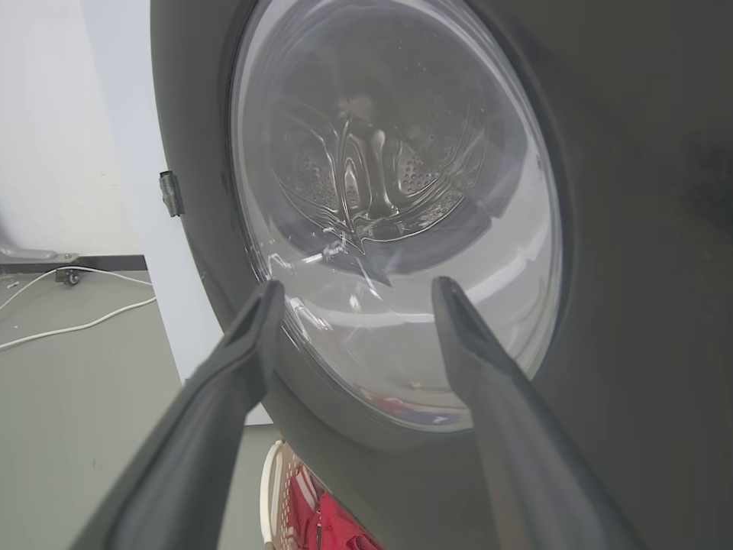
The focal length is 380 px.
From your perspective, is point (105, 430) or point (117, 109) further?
point (105, 430)

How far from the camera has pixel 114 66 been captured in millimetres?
354

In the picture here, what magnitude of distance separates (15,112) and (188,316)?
32.74 inches

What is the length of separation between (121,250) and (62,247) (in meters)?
0.16

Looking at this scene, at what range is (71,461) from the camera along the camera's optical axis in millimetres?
615

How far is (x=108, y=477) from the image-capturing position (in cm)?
58.4

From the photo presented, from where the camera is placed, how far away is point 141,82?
363 millimetres

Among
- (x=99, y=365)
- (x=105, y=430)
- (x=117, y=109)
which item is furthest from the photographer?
(x=99, y=365)

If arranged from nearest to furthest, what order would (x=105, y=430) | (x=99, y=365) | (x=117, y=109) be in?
1. (x=117, y=109)
2. (x=105, y=430)
3. (x=99, y=365)

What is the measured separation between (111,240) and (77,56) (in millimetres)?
476

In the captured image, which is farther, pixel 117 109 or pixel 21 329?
pixel 21 329

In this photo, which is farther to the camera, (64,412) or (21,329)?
(21,329)

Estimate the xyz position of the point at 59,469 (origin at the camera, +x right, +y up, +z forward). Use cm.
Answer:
(-49.8, -31.6, 60.5)

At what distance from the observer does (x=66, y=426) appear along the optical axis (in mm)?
674

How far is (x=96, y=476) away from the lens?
1.955 ft

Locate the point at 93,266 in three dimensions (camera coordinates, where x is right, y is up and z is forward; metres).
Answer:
(-0.802, 0.025, 1.102)

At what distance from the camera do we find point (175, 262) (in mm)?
469

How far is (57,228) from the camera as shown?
103.7 centimetres

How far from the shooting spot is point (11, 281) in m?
1.06

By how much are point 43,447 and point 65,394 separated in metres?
0.12

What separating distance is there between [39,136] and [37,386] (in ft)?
2.00

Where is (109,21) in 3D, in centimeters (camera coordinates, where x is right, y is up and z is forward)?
(-23.7, 23.4, 33.2)

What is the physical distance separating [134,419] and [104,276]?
0.60 metres
